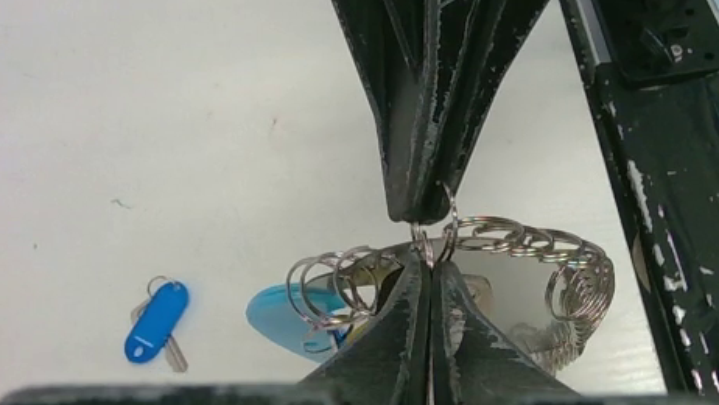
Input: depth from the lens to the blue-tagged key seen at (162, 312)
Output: ~33.8 centimetres
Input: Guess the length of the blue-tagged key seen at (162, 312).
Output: ~4.8 centimetres
